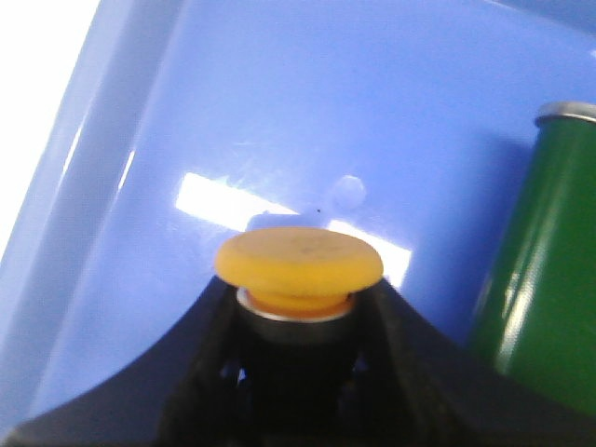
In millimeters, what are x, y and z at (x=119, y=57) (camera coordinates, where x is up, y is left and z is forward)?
(64, 79, 202)

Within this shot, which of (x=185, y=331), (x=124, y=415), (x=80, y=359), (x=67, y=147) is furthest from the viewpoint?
(x=80, y=359)

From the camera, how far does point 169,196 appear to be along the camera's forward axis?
0.225m

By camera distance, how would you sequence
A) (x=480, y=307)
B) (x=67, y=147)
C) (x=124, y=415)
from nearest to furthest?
(x=124, y=415), (x=480, y=307), (x=67, y=147)

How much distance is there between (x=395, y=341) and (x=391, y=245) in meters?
0.140

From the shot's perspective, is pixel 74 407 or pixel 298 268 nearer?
pixel 74 407

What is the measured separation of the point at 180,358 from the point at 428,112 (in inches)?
7.44

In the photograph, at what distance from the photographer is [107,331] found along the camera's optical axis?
22.0 cm

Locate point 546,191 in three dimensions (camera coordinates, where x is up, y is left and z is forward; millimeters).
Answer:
(4, -88, 164)

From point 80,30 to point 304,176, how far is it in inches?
5.23

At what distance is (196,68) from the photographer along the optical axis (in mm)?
230

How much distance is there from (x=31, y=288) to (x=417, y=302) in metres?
0.175

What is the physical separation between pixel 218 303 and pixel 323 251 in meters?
0.030

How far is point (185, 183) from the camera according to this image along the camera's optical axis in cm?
22.5

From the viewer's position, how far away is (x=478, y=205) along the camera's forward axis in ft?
0.742

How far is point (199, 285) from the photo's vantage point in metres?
0.222

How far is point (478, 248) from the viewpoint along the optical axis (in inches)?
8.83

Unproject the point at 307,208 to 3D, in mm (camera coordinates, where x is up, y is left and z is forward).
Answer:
(-3, -4, 226)

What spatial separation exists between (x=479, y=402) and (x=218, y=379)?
5.1cm

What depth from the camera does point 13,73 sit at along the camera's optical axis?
0.227 m

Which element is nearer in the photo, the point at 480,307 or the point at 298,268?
the point at 298,268

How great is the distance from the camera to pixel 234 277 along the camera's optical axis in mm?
109

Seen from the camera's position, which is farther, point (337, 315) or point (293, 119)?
point (293, 119)
